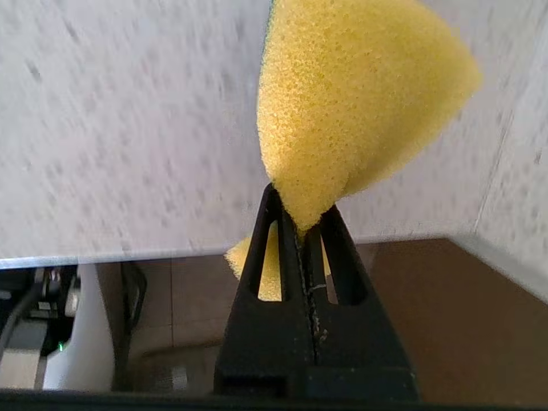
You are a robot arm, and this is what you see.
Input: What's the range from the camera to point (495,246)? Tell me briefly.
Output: 17.1 centimeters, roughly.
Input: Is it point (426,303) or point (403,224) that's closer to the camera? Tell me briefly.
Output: Point (403,224) sits closer.
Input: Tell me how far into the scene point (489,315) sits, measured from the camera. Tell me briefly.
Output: Estimated at 85.5 centimeters.
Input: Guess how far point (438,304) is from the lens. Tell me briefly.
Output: It's 99.9 centimeters away.
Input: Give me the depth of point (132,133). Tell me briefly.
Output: Maybe 12.2 centimeters.
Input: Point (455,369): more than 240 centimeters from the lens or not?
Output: no
